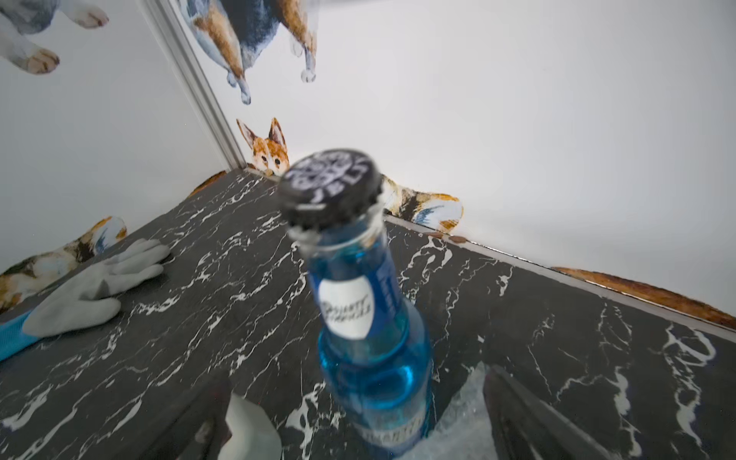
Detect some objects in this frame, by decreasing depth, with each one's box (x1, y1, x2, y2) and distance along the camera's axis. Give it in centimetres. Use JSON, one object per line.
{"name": "gray work glove", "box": [22, 239, 170, 338], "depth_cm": 34.4}
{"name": "white plastic object", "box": [218, 393, 282, 460], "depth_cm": 17.8}

